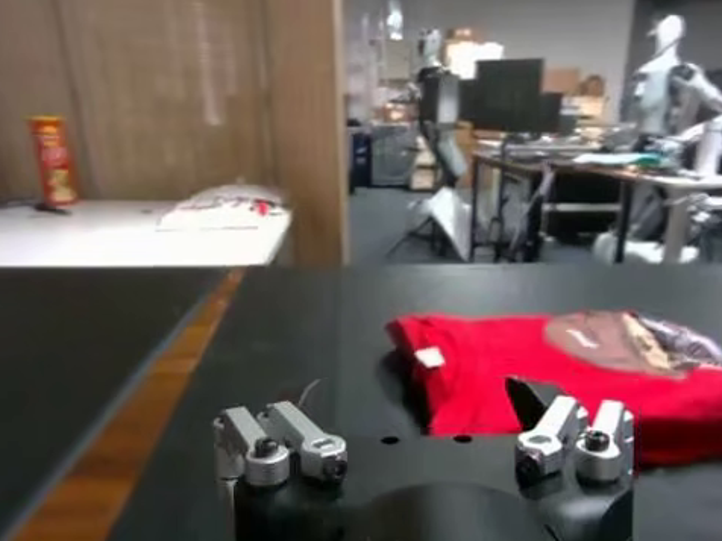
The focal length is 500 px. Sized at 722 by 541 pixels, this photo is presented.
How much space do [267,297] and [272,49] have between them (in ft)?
3.124

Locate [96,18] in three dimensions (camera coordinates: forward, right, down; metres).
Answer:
(1.300, -0.666, -0.635)

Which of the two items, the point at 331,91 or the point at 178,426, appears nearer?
the point at 178,426

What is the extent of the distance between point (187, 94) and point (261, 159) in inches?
10.05

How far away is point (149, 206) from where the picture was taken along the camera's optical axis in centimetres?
122.8

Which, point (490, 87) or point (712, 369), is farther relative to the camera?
point (490, 87)

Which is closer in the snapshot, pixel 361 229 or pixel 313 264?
pixel 313 264

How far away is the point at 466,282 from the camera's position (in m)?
0.682

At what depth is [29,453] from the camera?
0.357 metres

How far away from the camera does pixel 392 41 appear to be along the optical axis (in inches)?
270.21

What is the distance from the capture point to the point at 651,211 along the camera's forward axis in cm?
305.0

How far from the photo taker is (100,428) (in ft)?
1.252

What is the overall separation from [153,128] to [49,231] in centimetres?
50.2

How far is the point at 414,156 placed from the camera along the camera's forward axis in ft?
20.001

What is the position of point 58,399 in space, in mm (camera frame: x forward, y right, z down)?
(422, -246, 105)

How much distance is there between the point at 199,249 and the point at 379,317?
1.444ft

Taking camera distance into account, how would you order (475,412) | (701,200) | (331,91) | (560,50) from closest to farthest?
(475,412) < (331,91) < (701,200) < (560,50)

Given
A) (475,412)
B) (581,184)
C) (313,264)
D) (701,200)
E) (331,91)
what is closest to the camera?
(475,412)

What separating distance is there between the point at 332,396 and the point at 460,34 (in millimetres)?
7256

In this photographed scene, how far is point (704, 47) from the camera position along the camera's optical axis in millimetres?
6215

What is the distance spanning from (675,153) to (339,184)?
2173mm

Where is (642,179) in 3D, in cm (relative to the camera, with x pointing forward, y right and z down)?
(171.5, 101.2, -32.7)

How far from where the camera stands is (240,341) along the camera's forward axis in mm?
516
